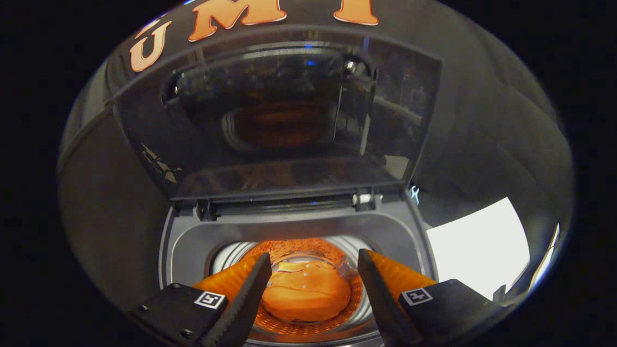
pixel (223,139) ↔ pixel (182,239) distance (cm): 18.3
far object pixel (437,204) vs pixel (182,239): pixel (437,204)
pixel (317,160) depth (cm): 22.8
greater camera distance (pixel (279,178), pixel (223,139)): pixel (279,178)
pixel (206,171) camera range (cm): 22.5
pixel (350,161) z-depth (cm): 23.2
